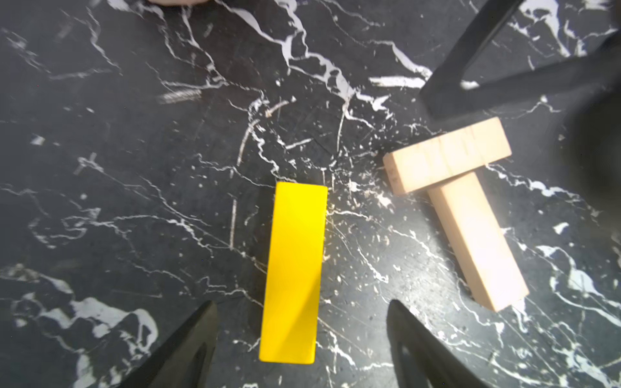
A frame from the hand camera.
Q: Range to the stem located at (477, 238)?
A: 5.1 inches
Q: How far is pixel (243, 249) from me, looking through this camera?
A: 5.3 inches
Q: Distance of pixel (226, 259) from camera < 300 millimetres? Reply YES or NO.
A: YES
